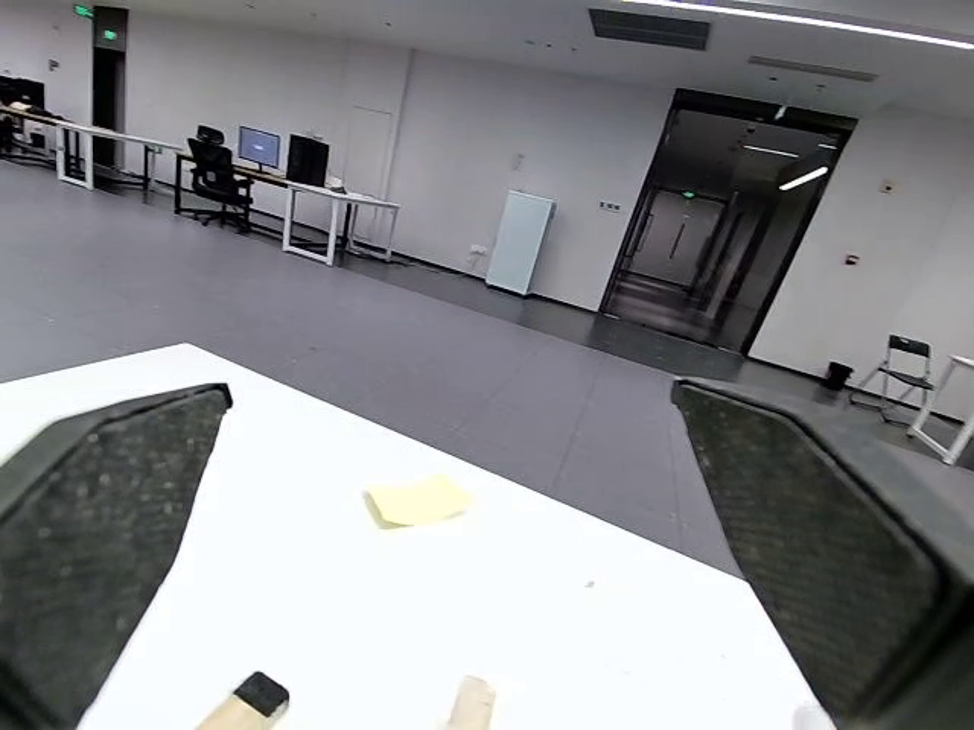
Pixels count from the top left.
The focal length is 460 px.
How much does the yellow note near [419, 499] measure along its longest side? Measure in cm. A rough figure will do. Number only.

10

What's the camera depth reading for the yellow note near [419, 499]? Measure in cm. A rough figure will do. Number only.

42

